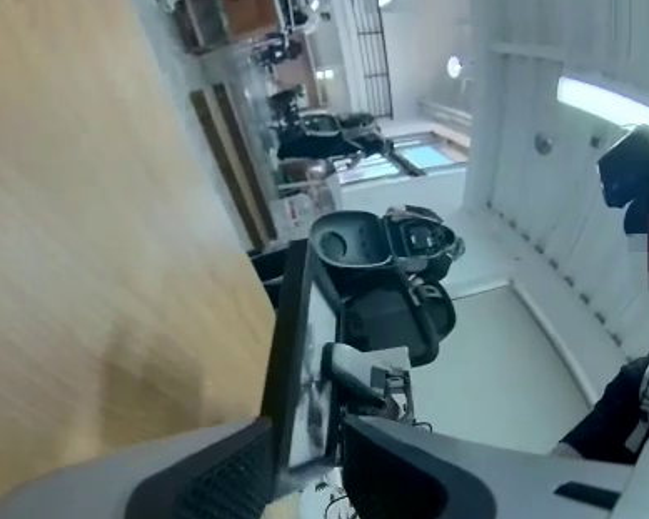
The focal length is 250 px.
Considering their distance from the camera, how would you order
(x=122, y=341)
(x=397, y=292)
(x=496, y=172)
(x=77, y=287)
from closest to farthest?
(x=77, y=287)
(x=122, y=341)
(x=397, y=292)
(x=496, y=172)

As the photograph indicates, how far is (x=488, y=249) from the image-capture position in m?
2.705

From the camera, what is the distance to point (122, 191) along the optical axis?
177 mm

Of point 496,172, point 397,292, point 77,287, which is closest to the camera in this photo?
point 77,287

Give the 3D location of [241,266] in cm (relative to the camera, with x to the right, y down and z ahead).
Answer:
(-14.4, 1.0, 42.1)

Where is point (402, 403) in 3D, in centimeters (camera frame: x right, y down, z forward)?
(9.3, 16.2, 25.7)

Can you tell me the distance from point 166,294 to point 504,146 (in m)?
3.530

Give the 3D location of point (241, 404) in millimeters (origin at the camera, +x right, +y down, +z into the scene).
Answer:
(-119, 210, 315)

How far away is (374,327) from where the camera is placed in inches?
43.96

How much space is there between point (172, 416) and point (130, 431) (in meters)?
0.053

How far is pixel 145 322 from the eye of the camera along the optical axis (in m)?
0.182

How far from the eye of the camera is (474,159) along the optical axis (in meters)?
2.793

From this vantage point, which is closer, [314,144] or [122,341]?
[122,341]

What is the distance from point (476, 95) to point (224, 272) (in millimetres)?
3296

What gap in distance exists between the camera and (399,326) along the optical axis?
1.056 metres

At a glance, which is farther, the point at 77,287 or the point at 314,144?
the point at 314,144

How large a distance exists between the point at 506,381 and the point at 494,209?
2198 millimetres

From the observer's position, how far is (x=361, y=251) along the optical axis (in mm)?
1330

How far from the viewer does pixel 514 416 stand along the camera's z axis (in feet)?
5.113

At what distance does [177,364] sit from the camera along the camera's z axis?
0.686 ft

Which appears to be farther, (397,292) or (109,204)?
(397,292)

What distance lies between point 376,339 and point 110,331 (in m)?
1.061

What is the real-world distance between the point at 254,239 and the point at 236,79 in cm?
149.7
